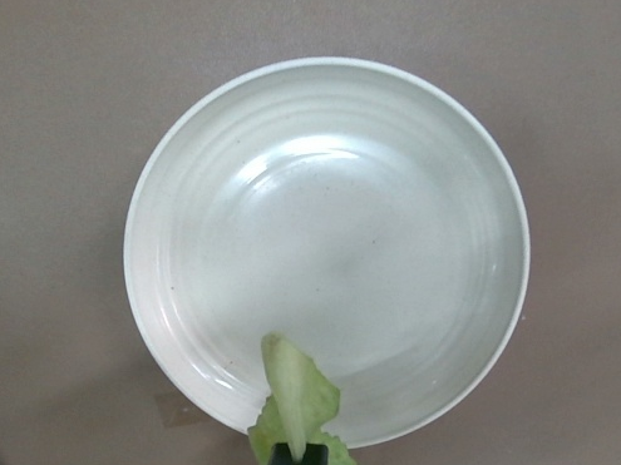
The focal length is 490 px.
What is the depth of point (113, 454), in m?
0.301
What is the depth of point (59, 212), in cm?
25.3
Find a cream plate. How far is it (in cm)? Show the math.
Position in the image: (329, 204)
Endpoints: (127, 222), (527, 276)
Apparent size = sqrt((527 - 127)^2 + (276 - 222)^2) = 404 px
Actual size ≈ 19.8 cm
Depth = focal length * actual size / apparent size = 490 * 19.8 / 404 = 24.0 cm
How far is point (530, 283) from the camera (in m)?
0.273
